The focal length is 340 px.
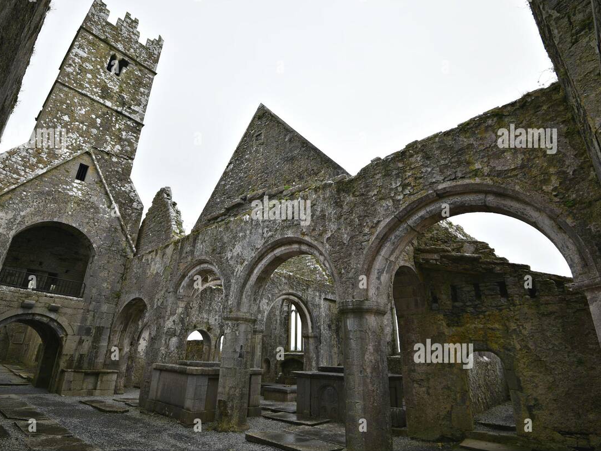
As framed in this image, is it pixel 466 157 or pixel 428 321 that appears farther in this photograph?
pixel 428 321

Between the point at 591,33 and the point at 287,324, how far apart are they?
15.9m

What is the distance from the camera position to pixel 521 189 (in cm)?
457

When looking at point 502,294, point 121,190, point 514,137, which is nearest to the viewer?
point 514,137

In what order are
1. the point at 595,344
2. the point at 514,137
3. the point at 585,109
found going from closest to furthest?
the point at 585,109, the point at 514,137, the point at 595,344

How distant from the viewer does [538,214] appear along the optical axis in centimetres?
446

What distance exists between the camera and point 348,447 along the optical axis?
192 inches

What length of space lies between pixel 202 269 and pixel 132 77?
49.5 ft

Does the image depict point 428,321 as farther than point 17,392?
No

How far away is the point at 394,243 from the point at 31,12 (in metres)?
5.10

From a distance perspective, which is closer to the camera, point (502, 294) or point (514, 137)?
point (514, 137)

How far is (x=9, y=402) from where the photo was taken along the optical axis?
757cm

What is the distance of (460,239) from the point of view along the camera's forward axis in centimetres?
768

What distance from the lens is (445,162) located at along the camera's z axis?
5327mm

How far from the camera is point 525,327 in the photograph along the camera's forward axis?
694 cm

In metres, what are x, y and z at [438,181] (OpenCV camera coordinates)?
(2.05, -0.66, 5.30)

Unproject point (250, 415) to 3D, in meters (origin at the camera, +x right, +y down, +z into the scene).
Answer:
(-1.19, 4.47, 7.87)

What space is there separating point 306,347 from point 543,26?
11.6m

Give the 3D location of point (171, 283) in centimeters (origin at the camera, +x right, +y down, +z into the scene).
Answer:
(-373, 166, 961)

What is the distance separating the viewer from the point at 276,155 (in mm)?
12486

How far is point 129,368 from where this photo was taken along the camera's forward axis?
47.4 feet

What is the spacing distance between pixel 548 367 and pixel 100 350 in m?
12.4

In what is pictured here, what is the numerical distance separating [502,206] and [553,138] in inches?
39.4
